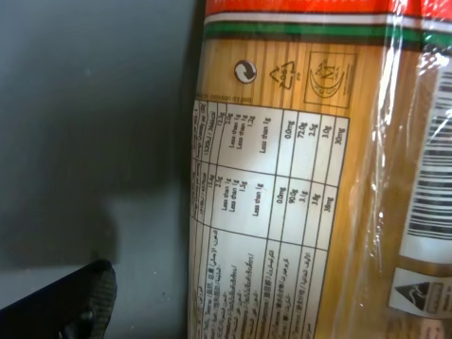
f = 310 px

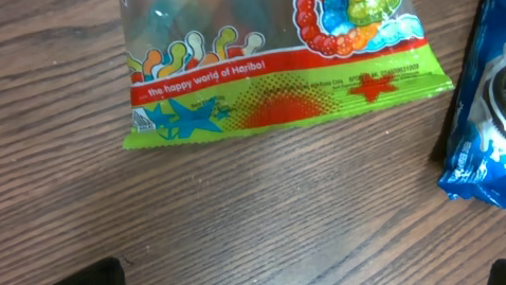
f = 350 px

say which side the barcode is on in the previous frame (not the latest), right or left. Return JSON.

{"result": "right"}

